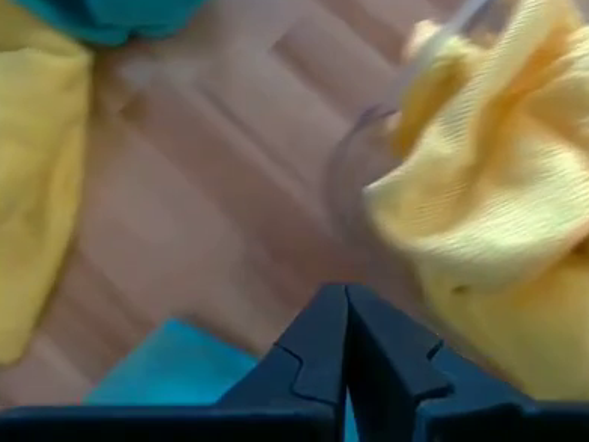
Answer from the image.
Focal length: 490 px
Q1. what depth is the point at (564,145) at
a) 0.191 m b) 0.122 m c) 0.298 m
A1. a

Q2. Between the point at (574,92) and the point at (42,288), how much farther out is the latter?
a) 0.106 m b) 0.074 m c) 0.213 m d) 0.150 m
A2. a

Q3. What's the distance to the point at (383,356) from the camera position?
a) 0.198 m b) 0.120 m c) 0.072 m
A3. c

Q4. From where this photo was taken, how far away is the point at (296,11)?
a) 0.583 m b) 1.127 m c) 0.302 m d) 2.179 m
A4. c

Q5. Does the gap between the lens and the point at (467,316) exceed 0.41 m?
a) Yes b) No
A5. b

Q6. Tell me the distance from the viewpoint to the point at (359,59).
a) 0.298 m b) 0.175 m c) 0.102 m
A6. a

